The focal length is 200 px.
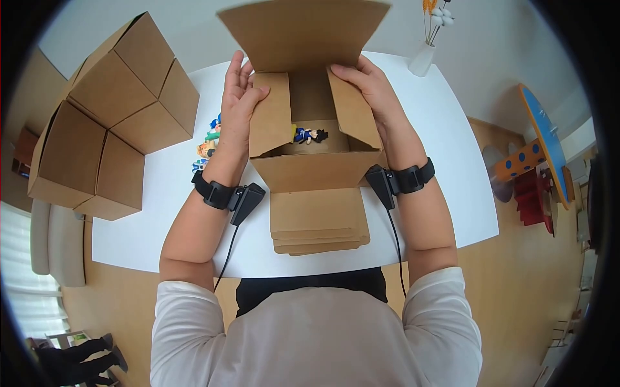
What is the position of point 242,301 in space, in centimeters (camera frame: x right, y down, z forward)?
(-16.6, 28.3, 51.0)

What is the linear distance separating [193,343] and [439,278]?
0.32 meters

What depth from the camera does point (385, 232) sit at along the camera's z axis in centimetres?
34.0

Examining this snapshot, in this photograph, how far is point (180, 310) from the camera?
191 mm

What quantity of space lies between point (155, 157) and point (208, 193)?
0.31m

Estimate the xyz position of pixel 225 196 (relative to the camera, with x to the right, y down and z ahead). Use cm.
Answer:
(-10.6, -1.0, 26.9)

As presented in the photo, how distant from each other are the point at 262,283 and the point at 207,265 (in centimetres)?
28.1

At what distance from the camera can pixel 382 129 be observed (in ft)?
0.80

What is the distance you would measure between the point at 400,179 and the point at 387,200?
45 mm

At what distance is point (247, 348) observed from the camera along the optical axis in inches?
6.80

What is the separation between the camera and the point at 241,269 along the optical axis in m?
0.33

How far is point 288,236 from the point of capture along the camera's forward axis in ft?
1.12

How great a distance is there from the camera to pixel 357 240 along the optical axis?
334mm

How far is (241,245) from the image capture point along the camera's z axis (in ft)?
1.13

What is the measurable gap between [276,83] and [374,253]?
322 mm

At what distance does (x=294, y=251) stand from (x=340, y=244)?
0.262ft

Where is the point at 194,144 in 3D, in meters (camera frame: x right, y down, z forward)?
(-0.248, -0.139, 0.407)

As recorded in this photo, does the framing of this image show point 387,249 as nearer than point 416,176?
No

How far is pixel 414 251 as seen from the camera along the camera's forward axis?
11.57 inches
